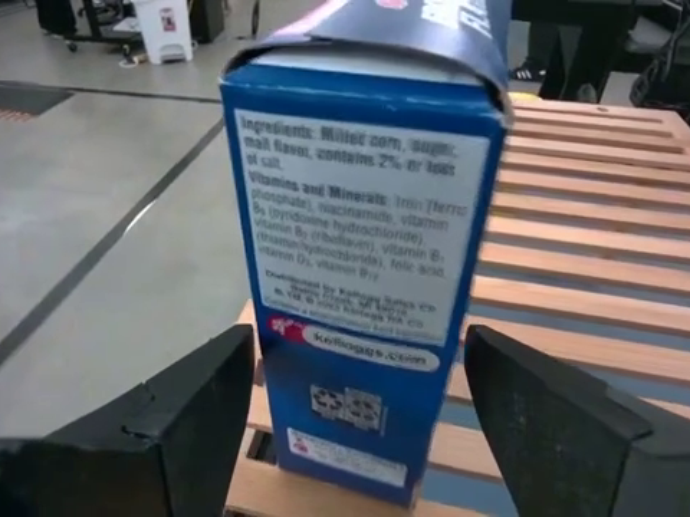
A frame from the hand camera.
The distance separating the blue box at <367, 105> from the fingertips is 60 millimetres.
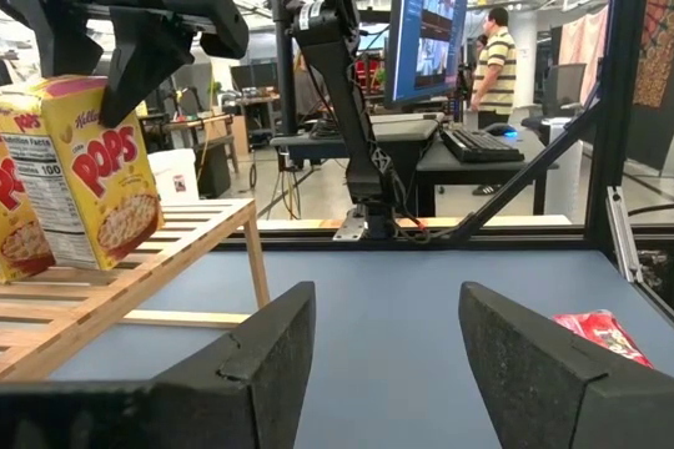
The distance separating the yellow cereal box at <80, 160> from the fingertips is 250 millimetres.
